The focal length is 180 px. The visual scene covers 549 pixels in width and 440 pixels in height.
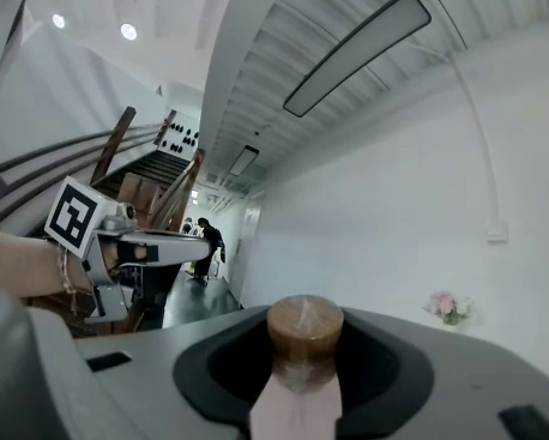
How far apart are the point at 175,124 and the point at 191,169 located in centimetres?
570.3

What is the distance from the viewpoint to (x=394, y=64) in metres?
0.914

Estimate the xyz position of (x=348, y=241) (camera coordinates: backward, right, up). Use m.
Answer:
(-1.246, 0.537, -0.162)

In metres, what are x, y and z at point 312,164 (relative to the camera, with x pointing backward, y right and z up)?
(-2.064, 0.441, 0.663)

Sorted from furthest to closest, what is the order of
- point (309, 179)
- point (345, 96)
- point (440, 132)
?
1. point (309, 179)
2. point (345, 96)
3. point (440, 132)

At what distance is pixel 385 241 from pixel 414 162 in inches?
20.74

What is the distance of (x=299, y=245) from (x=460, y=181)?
4.906 ft

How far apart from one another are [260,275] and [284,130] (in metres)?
2.055

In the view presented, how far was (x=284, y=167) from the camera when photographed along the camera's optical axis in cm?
287.9

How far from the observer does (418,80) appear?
34.14 inches

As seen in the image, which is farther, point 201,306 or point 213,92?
point 201,306

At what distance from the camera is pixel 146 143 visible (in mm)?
3944

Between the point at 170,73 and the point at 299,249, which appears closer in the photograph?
the point at 299,249

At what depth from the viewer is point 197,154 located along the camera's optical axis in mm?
2896

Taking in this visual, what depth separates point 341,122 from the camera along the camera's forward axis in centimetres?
171.6

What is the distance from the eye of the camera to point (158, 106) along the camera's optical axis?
13.611ft

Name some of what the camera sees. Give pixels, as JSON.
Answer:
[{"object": "small bottle", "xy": [300, 421]}, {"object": "brown rounded stopper", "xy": [306, 331]}]

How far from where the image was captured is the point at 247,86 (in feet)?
5.434
